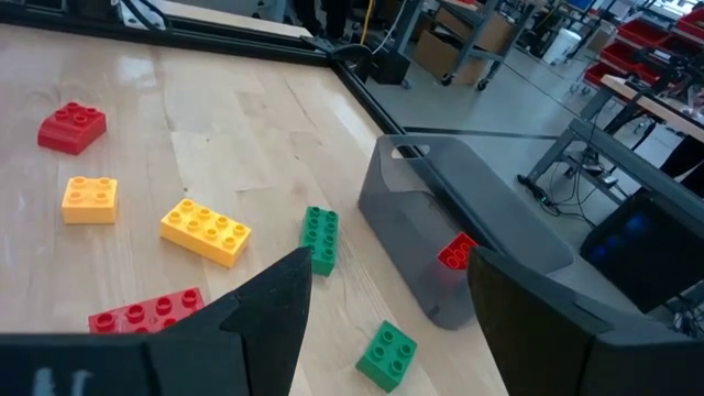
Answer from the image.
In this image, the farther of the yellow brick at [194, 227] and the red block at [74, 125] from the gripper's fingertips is the red block.
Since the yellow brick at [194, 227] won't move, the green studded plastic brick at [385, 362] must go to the left in the image to meet it.
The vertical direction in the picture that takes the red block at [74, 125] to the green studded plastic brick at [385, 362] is down.
